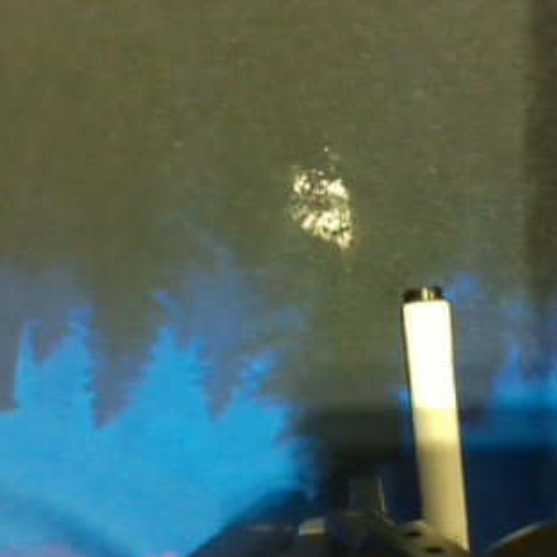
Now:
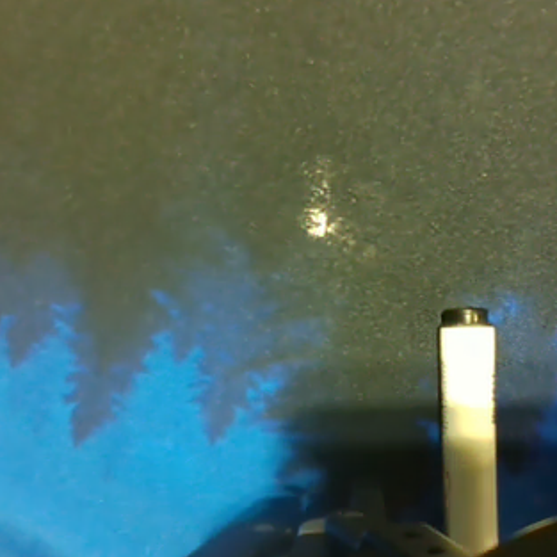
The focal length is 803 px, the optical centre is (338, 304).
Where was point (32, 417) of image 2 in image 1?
[58, 406]
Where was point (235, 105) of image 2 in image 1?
[213, 126]
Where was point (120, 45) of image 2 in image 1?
[109, 80]
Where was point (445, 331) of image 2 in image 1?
[407, 308]
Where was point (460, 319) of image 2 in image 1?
[418, 296]
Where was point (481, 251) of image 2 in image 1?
[433, 238]
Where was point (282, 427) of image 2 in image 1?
[273, 402]
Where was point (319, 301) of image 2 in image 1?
[297, 290]
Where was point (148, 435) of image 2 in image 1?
[158, 415]
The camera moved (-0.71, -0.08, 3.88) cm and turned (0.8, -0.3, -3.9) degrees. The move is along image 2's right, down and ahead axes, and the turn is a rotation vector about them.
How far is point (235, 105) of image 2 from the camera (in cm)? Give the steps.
In image 1: (213, 126)
Lens distortion: small
With the camera's turn undone = (213, 126) rotated by (-0.8, 0.3, 3.9) degrees = (230, 130)
Shift in y = 130 - 105 = 25 px
Pixels from centre = 130 - 304 = -174 px
Depth = (focal length * move down - pixels from centre * move ahead) / shift = (803 * (-0.08) - (-174) * 3.88) / 25 = (-64.24 - (-675.12)) / 25 = 610.88 / 25 = 24.4 cm
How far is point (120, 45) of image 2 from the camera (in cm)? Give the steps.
In image 1: (109, 80)
Lens distortion: small
With the camera's turn undone = (109, 80) rotated by (-0.8, 0.3, 3.9) degrees = (130, 78)
Shift in y = 78 - 45 = 33 px
Pixels from centre = 78 - 304 = -226 px
Depth = (focal length * move down - pixels from centre * move ahead) / shift = (803 * (-0.08) - (-226) * 3.88) / 33 = (-64.24 - (-876.88)) / 33 = 812.64 / 33 = 24.6 cm
